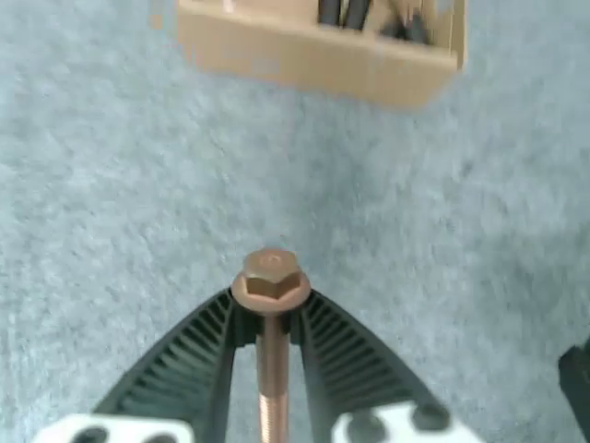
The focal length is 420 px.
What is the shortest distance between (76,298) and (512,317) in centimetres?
31.7

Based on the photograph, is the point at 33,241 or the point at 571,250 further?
the point at 571,250

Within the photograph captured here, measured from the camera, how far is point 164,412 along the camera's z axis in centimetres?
7.4

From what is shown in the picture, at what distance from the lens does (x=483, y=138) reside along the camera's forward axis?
345mm

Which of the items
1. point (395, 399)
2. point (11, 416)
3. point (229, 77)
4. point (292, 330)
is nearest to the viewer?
point (395, 399)

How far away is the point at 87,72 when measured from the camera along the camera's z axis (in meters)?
0.303

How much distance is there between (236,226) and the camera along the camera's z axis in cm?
30.1

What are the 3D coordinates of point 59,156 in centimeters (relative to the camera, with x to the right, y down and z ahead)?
(-16.3, -4.5, 29.0)

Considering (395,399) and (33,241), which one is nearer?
(395,399)

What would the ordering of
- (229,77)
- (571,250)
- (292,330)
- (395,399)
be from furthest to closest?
(571,250), (229,77), (292,330), (395,399)

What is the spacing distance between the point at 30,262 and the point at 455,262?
0.303 m

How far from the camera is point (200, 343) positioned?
95 millimetres

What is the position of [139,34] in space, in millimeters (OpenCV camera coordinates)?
(-116, -141, 314)

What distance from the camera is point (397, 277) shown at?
31.4 cm

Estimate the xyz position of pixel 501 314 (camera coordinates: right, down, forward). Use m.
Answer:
(0.161, 0.071, 0.322)

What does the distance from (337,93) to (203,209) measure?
0.138m

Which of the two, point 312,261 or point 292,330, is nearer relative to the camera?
point 292,330

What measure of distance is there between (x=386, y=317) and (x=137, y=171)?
0.209m

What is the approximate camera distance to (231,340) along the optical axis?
10.5cm

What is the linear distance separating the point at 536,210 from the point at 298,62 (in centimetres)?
22.6

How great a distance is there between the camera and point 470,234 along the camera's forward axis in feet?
1.080

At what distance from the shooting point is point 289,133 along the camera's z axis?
0.320 metres

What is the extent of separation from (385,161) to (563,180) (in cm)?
15.6
